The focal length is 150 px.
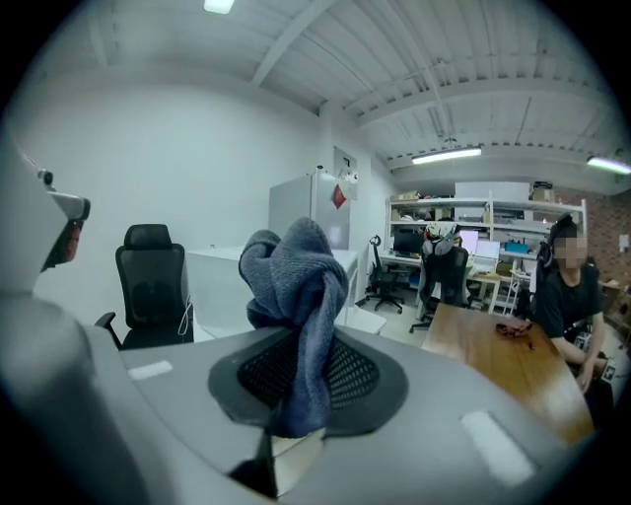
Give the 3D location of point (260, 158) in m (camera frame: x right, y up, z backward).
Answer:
(-0.517, 0.891, -1.245)

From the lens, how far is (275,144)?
4.301ft

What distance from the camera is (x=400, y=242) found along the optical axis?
2.612 meters

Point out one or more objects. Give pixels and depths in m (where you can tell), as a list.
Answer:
- cloth [294, 280]
- microwave [219, 287]: 0.312 m

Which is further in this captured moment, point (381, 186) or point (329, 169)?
point (381, 186)

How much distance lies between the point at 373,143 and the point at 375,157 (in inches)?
11.42

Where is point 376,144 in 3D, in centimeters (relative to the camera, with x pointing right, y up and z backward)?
(118.3, 205.9, -238.9)

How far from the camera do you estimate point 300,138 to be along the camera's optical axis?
4.863 ft

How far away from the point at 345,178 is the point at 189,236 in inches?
68.46

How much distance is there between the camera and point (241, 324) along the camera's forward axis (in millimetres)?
302

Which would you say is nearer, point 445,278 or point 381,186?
point 445,278

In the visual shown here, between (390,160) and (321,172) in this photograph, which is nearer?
(321,172)

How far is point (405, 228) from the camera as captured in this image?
3.246 meters

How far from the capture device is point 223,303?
31.4 cm

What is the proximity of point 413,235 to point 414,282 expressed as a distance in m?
0.889

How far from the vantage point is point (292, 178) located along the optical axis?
58.83 inches

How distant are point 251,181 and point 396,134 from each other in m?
2.537

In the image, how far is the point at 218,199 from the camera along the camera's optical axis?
3.514 ft
